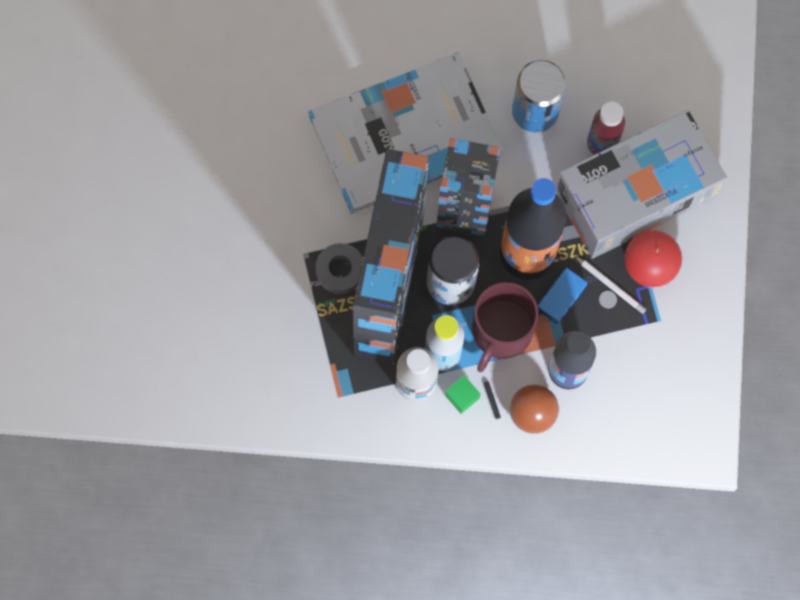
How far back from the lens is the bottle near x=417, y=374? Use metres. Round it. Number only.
3.0

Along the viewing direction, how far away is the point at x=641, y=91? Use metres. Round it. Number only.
3.3

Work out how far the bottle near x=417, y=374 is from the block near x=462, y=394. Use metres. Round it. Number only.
0.1

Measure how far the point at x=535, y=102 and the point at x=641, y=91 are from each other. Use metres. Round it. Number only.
0.2

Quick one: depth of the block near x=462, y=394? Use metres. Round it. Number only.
3.1

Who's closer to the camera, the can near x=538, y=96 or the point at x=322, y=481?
can near x=538, y=96

